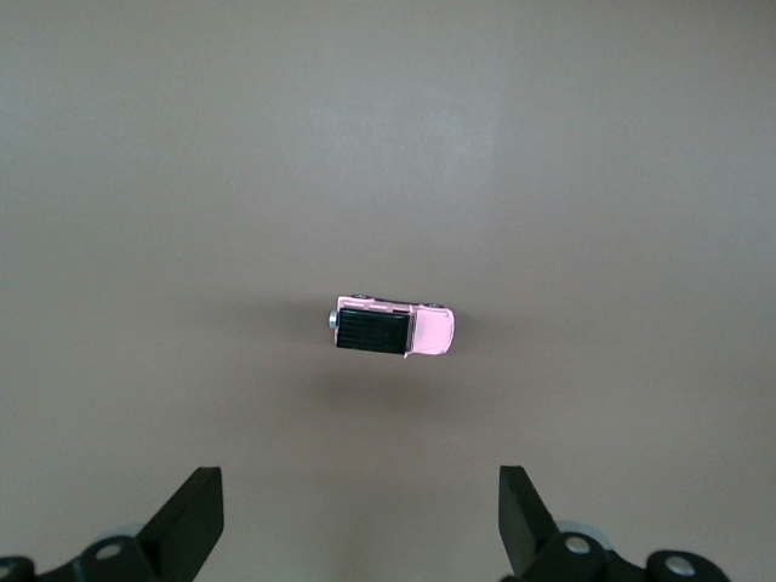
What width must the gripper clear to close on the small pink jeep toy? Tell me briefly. Around 5.7 cm, I'd say.
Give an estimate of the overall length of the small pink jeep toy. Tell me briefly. Best guess, 13.1 cm.
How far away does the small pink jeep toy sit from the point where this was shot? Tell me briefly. Somewhere near 47.3 cm.
